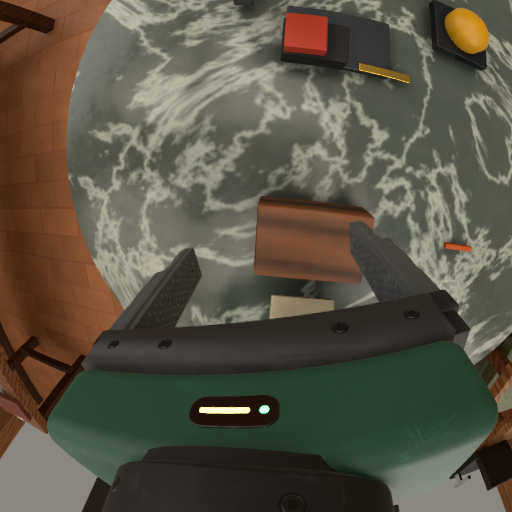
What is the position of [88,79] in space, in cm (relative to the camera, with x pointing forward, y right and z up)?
(33.8, -30.3, 31.9)

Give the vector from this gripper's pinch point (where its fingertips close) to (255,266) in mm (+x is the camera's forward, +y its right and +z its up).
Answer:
(181, -12, -18)

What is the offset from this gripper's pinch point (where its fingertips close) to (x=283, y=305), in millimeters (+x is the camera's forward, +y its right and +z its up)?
(211, 30, -79)

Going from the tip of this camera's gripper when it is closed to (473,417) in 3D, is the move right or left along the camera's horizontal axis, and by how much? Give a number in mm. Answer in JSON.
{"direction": "right", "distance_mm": 29}

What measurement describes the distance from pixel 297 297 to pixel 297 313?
0.080 feet

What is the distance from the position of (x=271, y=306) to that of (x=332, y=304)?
95mm

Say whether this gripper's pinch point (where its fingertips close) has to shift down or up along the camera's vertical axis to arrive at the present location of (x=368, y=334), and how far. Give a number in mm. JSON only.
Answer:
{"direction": "down", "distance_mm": 24}

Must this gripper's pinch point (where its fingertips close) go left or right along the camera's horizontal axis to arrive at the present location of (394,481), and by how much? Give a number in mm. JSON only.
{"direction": "right", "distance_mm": 17}

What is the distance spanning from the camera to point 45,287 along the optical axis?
1584 millimetres

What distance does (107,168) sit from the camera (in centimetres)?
40.2

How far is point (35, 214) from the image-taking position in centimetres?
135.5

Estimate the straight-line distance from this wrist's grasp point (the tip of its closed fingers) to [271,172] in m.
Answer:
0.237

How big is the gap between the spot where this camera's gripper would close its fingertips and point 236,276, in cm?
28.2

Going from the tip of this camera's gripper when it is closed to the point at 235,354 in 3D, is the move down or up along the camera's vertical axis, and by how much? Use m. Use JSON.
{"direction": "down", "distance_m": 0.029}

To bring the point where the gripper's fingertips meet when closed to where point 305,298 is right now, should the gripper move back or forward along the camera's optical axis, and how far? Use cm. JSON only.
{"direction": "forward", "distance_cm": 21.1}

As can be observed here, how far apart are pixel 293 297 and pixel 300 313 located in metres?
0.027

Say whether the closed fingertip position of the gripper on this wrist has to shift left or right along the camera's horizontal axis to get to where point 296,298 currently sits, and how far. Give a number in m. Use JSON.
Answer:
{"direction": "right", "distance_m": 0.050}

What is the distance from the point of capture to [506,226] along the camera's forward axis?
0.370 m

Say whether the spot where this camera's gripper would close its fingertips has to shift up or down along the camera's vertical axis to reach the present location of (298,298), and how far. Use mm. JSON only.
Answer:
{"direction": "down", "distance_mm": 69}

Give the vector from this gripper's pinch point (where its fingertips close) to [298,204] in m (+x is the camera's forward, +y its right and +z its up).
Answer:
(0.168, 0.047, 0.066)
